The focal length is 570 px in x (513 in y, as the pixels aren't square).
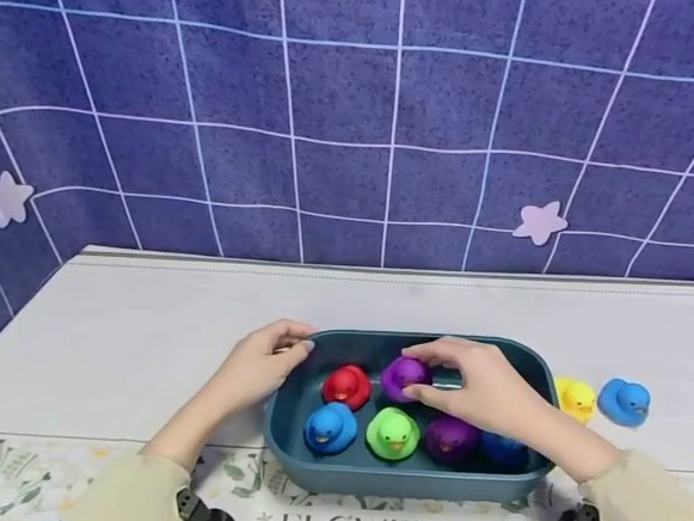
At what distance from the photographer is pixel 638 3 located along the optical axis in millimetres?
453

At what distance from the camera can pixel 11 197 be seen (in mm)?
671

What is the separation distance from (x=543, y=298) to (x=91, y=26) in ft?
1.877

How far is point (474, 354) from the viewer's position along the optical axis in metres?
0.445

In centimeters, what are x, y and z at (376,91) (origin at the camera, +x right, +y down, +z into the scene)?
(2.9, -18.1, 55.2)

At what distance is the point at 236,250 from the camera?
742 mm

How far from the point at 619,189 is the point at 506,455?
0.342 m

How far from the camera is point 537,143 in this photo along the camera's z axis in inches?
22.96

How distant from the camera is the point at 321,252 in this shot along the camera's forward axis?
0.738m

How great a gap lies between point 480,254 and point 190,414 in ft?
1.336

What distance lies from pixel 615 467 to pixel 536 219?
0.357 meters

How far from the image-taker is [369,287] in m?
0.694

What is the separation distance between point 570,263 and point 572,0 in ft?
1.148

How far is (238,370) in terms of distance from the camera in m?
0.481

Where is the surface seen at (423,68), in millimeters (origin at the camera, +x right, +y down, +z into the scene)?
(74, -202, 539)

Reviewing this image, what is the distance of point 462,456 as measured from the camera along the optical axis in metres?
0.487

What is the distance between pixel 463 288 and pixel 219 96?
0.364 meters

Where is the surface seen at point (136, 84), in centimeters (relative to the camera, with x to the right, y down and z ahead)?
(-20.7, -19.4, 59.7)
